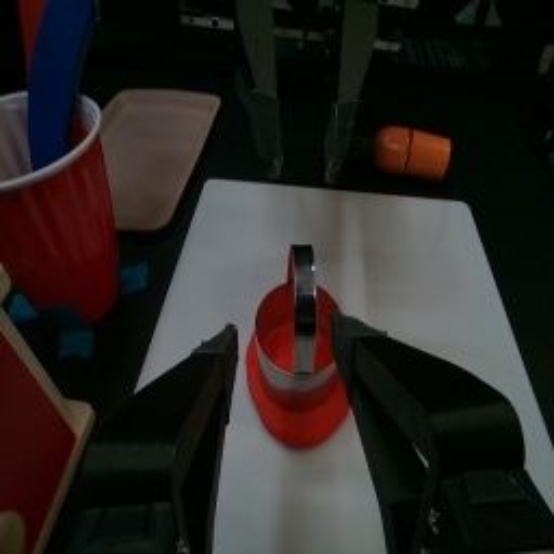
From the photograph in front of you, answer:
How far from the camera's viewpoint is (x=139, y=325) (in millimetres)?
260

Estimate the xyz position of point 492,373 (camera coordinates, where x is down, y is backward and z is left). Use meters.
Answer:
(0.049, -0.238, -0.151)

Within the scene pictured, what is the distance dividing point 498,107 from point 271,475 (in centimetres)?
47.7

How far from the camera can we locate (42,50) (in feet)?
0.679

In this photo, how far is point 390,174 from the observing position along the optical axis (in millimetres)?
368

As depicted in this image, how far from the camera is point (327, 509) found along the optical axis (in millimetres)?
192

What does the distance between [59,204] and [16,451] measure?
99 mm

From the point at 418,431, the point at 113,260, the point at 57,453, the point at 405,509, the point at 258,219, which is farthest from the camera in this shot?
the point at 258,219

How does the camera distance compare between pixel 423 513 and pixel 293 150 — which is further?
pixel 293 150

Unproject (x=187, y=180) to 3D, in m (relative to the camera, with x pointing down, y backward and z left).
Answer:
(-0.078, -0.346, 0.094)

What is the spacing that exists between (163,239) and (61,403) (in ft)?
0.476

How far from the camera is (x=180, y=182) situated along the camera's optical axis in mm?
349

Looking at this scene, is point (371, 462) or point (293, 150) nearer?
point (371, 462)

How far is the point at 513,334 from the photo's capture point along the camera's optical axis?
0.256m

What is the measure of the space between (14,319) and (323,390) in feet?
0.809

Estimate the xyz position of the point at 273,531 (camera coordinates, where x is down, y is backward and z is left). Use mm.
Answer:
(103, -186, 3)

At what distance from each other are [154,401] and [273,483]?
0.134 metres

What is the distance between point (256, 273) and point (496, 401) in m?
0.225

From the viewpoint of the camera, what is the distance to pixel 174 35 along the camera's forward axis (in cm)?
56.8

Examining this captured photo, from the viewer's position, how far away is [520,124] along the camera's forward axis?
16.99 inches

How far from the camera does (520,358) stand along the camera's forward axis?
9.61 inches

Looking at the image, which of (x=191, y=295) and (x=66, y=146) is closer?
(x=66, y=146)

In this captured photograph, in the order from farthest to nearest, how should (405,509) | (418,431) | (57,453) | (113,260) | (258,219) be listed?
(258,219) > (113,260) > (57,453) > (405,509) > (418,431)
